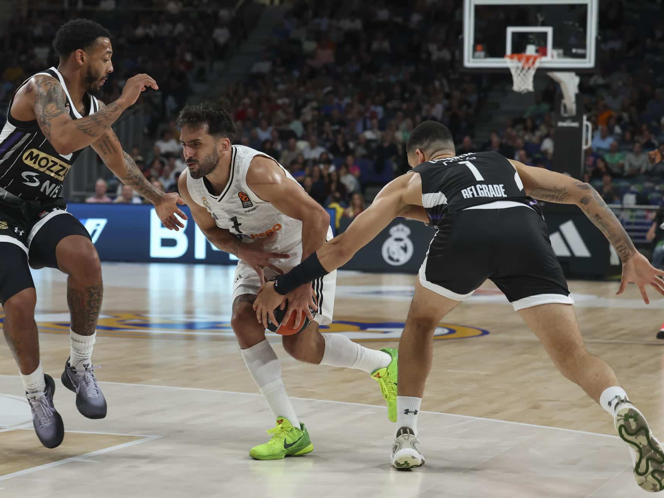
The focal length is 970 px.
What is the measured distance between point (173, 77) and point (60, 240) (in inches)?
759

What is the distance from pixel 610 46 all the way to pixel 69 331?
623 inches

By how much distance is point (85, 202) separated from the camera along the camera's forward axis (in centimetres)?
1718

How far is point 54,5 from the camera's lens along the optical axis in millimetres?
27051

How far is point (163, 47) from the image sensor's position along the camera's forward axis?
25.1m

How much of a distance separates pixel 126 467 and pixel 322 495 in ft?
3.19

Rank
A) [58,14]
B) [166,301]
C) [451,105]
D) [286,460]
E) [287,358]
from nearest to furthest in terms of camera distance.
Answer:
[286,460]
[287,358]
[166,301]
[451,105]
[58,14]

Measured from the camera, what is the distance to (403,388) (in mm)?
4629

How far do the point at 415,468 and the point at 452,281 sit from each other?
2.86 feet

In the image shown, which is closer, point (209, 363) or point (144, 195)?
point (144, 195)

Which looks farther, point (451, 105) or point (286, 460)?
point (451, 105)

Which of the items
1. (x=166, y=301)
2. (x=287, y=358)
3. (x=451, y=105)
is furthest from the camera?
(x=451, y=105)

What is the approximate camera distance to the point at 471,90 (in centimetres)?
2108

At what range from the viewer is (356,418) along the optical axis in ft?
18.1

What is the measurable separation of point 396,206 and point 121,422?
207 centimetres

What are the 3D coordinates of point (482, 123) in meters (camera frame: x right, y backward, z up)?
(3.27, -21.05, 2.73)

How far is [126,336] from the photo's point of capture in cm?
877

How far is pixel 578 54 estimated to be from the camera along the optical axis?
1402 centimetres

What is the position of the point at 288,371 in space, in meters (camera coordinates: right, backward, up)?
(-0.31, -7.06, -0.89)

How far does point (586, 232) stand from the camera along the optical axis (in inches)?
578

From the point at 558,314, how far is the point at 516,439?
1096 millimetres

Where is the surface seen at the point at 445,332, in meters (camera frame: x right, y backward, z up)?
(1.09, -9.32, -0.80)

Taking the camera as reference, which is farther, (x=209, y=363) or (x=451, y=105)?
(x=451, y=105)
